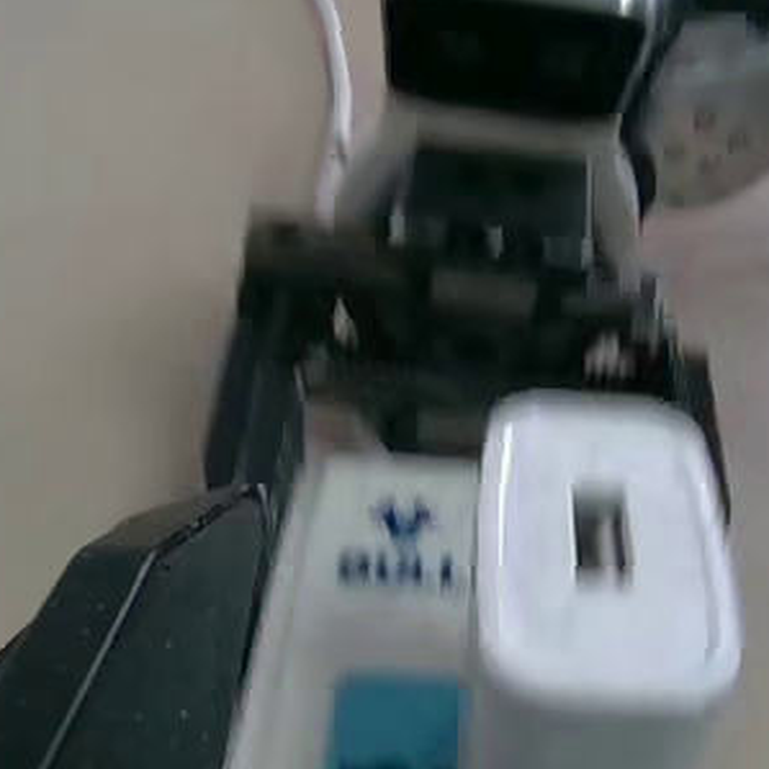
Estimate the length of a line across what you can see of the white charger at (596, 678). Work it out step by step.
Actual size ≈ 2.6 cm
Edge pixels: (472, 668), (731, 689)
Size in pixels = √((731 − 472)² + (689 − 668)²) = 260 px
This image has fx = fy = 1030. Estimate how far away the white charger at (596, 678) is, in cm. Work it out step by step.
Depth = focal length × actual size / size in pixels = 1030 × 2.6 / 260 = 10.3 cm
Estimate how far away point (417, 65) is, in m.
0.174
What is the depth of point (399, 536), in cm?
17.1
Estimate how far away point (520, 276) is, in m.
0.185
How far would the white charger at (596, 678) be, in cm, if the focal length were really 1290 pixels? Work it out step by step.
Depth = focal length × actual size / size in pixels = 1290 × 2.6 / 260 = 12.9 cm
